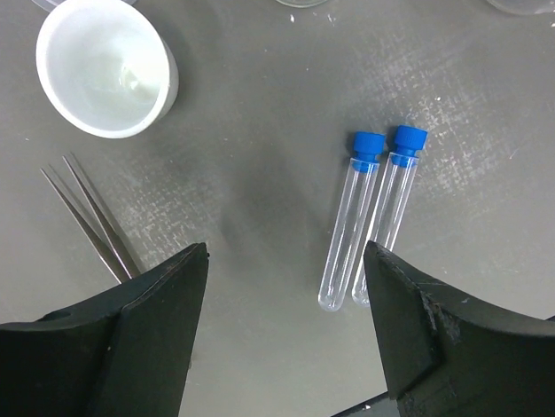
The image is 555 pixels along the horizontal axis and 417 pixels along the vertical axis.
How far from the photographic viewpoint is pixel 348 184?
0.163 m

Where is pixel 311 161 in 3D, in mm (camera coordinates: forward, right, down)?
(161, 16, -22)

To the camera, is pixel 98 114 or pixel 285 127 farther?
pixel 285 127

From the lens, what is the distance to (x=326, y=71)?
0.151m

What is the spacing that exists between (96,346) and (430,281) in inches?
3.32

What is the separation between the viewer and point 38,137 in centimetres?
16.1

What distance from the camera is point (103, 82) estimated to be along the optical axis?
13.3 centimetres

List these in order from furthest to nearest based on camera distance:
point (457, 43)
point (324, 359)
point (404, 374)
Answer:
1. point (324, 359)
2. point (457, 43)
3. point (404, 374)

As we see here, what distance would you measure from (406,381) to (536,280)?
12.4 cm

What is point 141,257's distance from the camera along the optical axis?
175 mm

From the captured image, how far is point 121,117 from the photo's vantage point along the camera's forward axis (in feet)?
0.419

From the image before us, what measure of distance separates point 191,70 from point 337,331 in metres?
0.147

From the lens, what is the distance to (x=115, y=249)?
0.572ft

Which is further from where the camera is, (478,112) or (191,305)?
(478,112)

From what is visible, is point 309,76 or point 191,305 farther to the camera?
point 309,76

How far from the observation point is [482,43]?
147 millimetres

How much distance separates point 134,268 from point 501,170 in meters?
0.185

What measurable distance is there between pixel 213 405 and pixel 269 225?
113 mm

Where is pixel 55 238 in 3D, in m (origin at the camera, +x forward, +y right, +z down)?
(0.174, -0.111, 0.015)

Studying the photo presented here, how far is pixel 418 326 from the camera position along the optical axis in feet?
0.283

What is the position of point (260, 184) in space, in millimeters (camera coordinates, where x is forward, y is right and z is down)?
(164, -8, -11)

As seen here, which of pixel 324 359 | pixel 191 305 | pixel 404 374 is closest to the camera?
pixel 404 374

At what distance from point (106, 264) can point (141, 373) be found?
0.107 m
